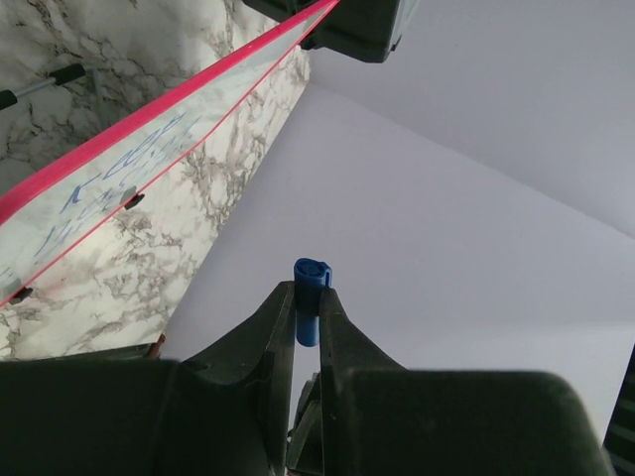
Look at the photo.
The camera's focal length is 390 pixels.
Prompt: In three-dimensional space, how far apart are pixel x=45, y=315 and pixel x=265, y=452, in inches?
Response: They're about 19.4in apart.

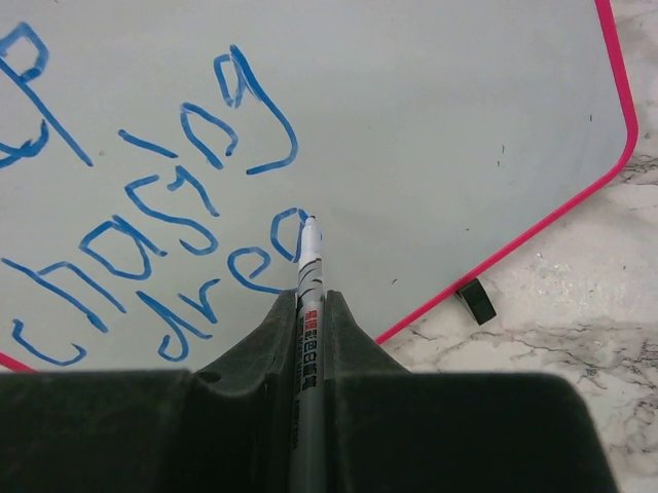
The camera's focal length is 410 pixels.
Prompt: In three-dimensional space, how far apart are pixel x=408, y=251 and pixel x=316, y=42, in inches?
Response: They're about 4.8in apart.

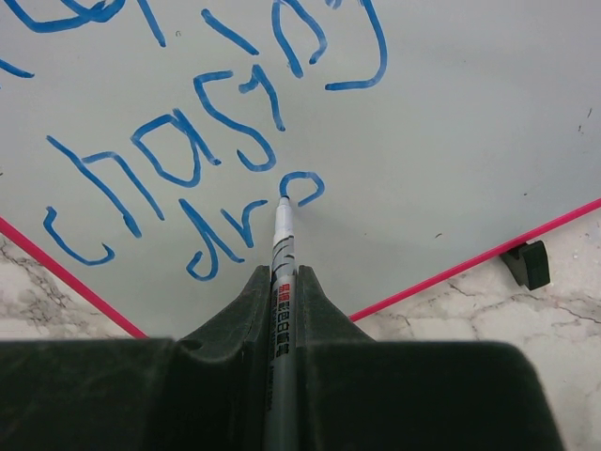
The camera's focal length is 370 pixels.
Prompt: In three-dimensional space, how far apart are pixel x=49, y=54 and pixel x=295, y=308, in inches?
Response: They're about 5.4in apart.

